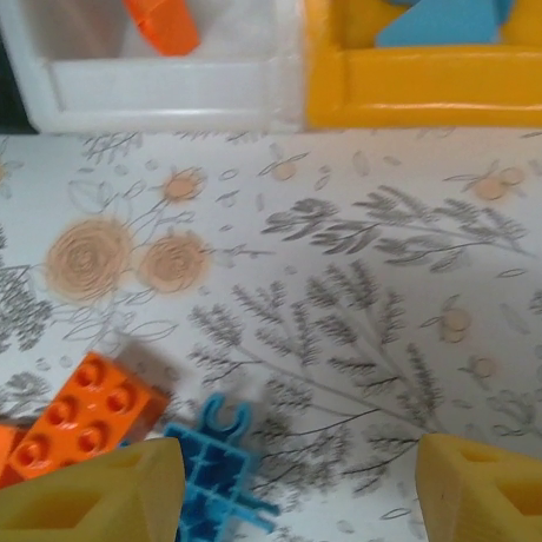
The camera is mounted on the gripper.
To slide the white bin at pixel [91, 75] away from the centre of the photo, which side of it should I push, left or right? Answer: Right
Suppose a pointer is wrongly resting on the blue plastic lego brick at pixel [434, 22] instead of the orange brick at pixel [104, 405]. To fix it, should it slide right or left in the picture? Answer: Left
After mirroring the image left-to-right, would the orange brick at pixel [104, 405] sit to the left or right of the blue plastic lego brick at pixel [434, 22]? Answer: Right
